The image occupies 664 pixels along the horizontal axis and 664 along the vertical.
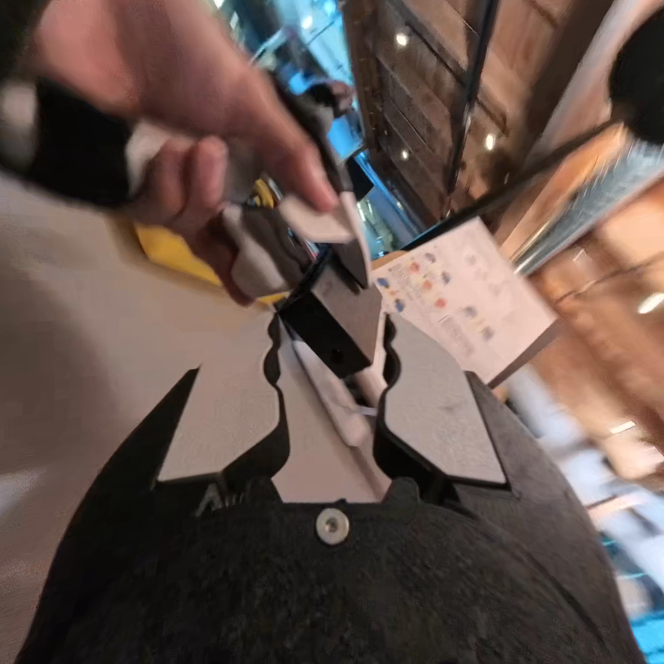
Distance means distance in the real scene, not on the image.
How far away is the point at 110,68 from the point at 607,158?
330.3cm

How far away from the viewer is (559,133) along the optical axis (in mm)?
2087

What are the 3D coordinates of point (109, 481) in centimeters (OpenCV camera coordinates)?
(-4.8, 3.2, 6.0)

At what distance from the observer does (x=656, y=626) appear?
3.723 meters

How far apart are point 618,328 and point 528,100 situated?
9.886 ft

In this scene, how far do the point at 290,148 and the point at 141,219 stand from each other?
0.236 feet

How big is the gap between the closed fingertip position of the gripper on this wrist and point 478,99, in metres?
5.053

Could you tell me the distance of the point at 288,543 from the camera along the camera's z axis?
4.8 centimetres

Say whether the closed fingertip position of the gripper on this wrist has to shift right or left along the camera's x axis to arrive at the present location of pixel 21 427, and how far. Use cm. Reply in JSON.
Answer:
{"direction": "left", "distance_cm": 15.4}

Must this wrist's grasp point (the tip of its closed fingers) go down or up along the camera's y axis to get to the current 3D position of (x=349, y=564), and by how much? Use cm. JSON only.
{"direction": "down", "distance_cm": 4.6}

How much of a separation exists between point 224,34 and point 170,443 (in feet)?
0.474

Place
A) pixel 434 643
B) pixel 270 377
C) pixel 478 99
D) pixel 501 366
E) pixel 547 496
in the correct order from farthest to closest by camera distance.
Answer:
pixel 478 99 → pixel 501 366 → pixel 270 377 → pixel 547 496 → pixel 434 643

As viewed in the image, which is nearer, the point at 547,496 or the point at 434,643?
the point at 434,643

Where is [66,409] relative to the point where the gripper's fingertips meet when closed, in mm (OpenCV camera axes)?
(-151, 52, 14)

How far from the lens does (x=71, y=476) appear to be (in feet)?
0.470

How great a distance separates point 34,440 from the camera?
0.140 m

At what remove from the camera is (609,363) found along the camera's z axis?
14.476 feet

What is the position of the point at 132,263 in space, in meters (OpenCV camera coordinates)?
(-0.195, -0.067, 0.272)

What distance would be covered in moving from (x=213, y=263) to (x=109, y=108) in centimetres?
8.1

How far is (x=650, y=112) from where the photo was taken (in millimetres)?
832

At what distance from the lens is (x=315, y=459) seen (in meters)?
0.367

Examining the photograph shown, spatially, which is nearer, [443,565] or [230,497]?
[443,565]

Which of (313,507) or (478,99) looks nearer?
(313,507)

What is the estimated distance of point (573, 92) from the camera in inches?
61.45

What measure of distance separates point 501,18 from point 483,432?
178.88 inches

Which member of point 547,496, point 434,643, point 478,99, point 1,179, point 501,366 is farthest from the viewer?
point 478,99

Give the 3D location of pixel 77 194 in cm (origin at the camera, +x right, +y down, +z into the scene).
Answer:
(-8.5, -4.6, 9.4)
